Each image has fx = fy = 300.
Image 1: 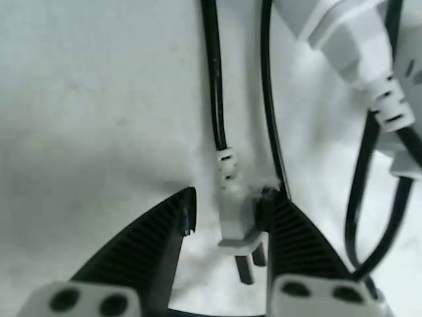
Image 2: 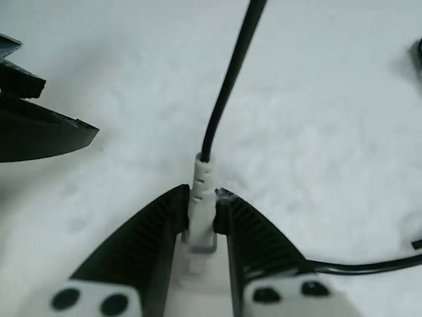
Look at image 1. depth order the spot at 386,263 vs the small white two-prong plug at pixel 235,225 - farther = The spot at 386,263.
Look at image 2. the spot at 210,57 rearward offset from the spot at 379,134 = 0.077 m.
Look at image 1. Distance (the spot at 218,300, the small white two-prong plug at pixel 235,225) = 0.050 m.
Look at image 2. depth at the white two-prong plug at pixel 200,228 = 0.127 m.
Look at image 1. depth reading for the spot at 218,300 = 0.142 m.
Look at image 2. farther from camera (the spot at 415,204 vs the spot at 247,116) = The spot at 247,116.
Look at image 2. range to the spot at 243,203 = 0.124 m.
